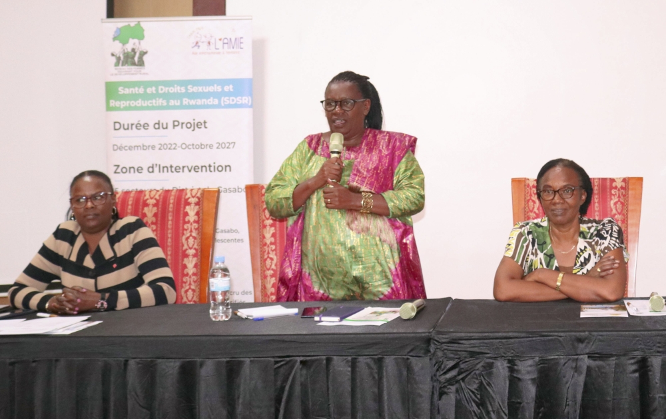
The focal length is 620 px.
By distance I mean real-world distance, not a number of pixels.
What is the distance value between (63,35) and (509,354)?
4.01 meters

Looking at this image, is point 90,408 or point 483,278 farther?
point 483,278

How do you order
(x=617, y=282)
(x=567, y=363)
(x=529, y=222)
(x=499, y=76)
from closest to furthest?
(x=567, y=363) → (x=617, y=282) → (x=529, y=222) → (x=499, y=76)

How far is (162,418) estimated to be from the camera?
168 cm

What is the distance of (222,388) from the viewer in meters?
1.67

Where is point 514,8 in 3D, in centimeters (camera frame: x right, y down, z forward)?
(118, -131, 405)

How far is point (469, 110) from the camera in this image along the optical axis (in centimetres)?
412

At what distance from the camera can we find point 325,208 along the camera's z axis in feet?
8.45

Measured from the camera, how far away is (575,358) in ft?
5.17

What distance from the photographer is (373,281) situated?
2.54m

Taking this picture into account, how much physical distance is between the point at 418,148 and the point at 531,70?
883mm

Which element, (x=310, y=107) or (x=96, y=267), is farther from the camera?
(x=310, y=107)

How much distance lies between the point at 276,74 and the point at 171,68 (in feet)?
2.33

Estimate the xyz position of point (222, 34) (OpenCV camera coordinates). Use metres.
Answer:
(-0.71, -1.11, 3.96)

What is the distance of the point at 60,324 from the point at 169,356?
0.46 metres

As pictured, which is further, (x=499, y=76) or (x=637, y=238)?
(x=499, y=76)

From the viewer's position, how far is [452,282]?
4.20m

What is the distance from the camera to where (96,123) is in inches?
174

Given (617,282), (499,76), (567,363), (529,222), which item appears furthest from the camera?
(499,76)

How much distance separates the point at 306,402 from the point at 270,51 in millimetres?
3105

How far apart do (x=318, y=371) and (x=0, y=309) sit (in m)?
1.37

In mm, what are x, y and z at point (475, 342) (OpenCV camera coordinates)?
(371, 346, 1613)

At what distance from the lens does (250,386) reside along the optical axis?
1.67 meters
